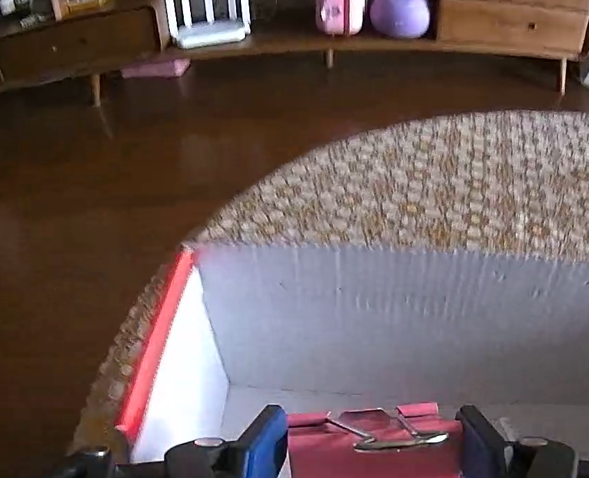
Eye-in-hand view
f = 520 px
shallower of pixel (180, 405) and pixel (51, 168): pixel (180, 405)
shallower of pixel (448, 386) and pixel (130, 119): pixel (448, 386)
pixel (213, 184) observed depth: 1.30 metres
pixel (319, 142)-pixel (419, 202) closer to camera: pixel (419, 202)
